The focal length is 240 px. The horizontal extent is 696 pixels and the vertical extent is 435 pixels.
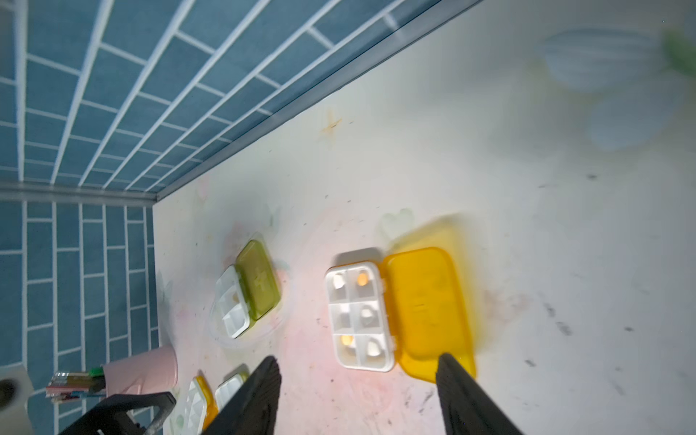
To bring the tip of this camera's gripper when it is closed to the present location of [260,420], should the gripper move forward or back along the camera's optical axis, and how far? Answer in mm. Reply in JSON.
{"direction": "back", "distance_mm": 17}

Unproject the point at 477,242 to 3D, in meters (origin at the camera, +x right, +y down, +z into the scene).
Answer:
(0.100, 0.013, 0.193)

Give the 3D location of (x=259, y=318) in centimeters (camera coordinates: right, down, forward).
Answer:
(-13.4, 12.8, 35.8)

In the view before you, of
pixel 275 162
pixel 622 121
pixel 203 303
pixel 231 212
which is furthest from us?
pixel 203 303

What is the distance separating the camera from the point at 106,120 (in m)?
0.35

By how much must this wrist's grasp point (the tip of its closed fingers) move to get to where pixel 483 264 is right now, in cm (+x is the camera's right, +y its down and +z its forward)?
(10.3, -2.2, 9.5)

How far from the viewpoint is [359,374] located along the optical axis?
26.0 cm

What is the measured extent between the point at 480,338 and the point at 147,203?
0.83 meters

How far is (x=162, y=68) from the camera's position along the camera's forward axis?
27.8 centimetres

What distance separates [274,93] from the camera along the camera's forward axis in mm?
340

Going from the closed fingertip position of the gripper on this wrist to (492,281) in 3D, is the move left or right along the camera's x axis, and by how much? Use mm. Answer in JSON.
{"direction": "right", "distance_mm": 107}

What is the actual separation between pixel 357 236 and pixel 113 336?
730mm

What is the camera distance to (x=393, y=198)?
0.778 ft

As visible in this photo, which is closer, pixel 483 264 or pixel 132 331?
pixel 483 264

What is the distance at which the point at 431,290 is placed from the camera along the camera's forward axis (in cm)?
21.1

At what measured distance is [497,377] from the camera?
18.4 cm

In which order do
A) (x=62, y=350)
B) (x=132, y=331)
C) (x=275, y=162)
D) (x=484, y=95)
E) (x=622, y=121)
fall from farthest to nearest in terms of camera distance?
(x=132, y=331) → (x=62, y=350) → (x=275, y=162) → (x=484, y=95) → (x=622, y=121)

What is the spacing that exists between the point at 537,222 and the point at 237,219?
0.39 meters

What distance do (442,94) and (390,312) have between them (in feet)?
0.62

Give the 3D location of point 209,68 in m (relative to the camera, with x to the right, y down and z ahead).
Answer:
(-0.166, -0.171, 0.287)

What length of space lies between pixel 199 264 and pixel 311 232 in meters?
0.32

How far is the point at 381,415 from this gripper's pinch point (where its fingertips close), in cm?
19.7

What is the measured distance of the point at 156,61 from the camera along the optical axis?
10.55 inches

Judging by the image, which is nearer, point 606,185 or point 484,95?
point 606,185

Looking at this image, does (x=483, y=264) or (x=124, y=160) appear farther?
(x=124, y=160)

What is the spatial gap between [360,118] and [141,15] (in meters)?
0.21

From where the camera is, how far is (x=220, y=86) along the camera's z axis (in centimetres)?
31.5
